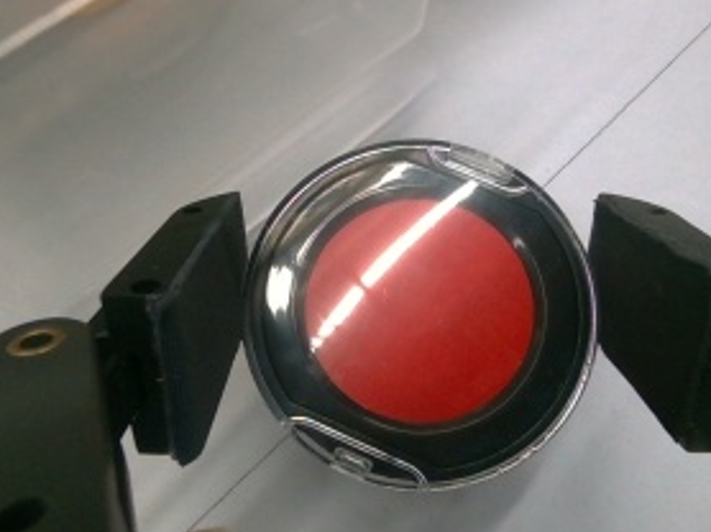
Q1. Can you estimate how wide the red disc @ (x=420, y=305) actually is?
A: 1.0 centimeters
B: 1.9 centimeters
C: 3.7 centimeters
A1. C

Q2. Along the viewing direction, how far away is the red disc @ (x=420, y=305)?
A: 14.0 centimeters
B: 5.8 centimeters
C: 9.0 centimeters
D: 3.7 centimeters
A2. C

